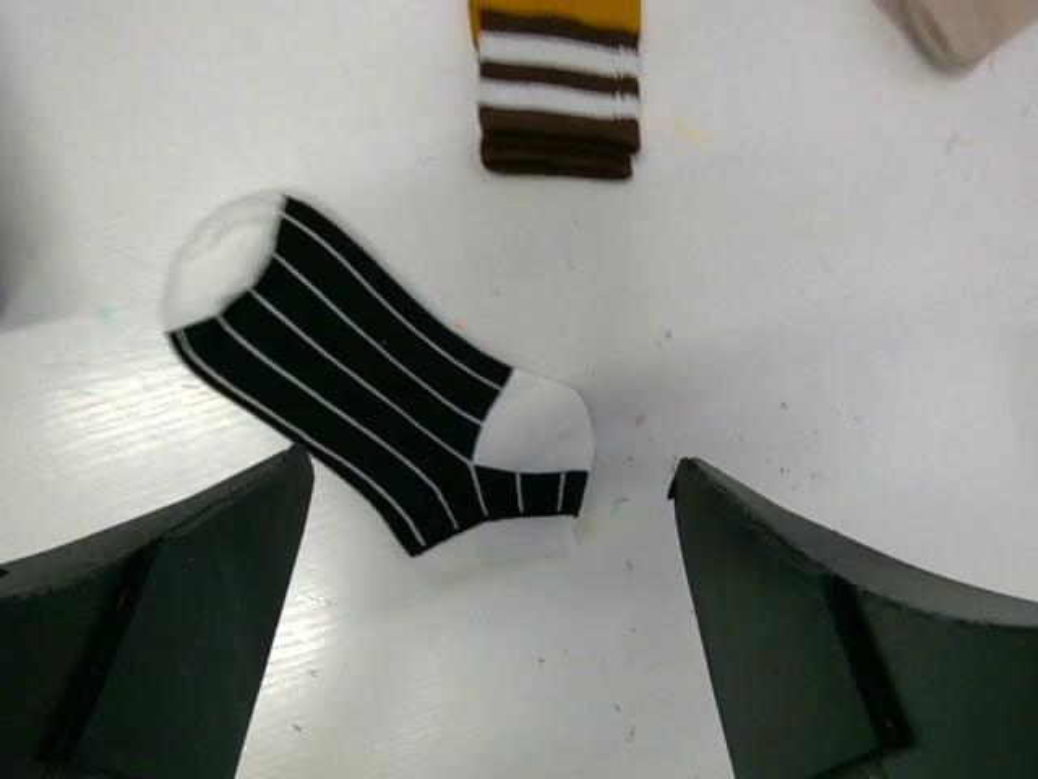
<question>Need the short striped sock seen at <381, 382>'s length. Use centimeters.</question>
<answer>around 18.2 cm</answer>
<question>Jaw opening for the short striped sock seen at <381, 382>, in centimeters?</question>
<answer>7.7 cm</answer>
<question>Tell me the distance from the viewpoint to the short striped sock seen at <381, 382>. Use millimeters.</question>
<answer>I'd estimate 266 mm.</answer>
